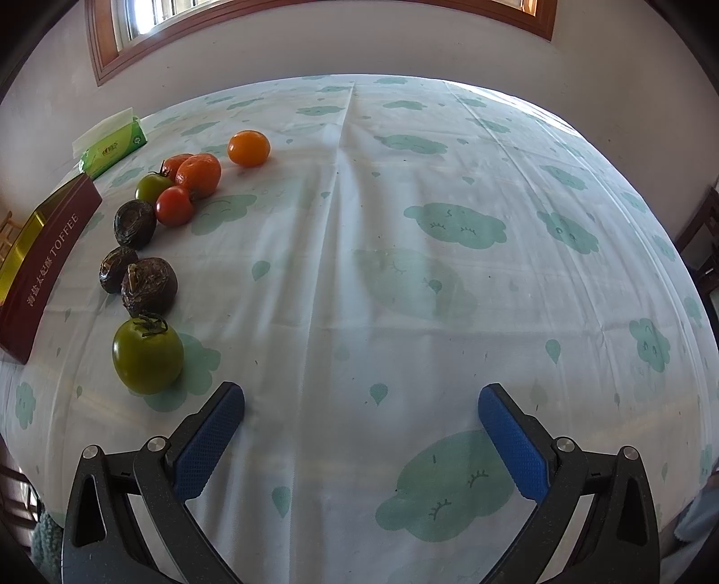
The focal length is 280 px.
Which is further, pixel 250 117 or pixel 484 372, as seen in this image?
pixel 250 117

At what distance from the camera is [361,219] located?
17.1 centimetres

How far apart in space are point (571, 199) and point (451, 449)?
267 millimetres

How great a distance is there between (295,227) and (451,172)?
14.2cm

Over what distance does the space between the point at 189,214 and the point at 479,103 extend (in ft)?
1.594

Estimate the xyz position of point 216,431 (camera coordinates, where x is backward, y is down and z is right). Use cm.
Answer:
(-8.2, 4.6, -5.2)

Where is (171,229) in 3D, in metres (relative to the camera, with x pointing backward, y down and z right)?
(-0.173, -0.059, -0.148)

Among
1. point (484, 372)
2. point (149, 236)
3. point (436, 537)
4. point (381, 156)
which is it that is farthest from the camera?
point (381, 156)

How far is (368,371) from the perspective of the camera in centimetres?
11.9

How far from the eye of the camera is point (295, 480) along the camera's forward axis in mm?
93

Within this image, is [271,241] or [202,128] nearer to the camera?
[271,241]

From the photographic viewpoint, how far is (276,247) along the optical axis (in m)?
0.158

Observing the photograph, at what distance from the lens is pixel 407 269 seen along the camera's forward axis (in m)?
0.149

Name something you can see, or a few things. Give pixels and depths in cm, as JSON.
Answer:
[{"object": "green tomato", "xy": [147, 356], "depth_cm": 9.0}]

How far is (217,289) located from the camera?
14.2 cm

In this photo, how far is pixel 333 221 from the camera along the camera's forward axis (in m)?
0.170

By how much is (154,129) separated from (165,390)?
55.6 cm

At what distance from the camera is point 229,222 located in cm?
17.4
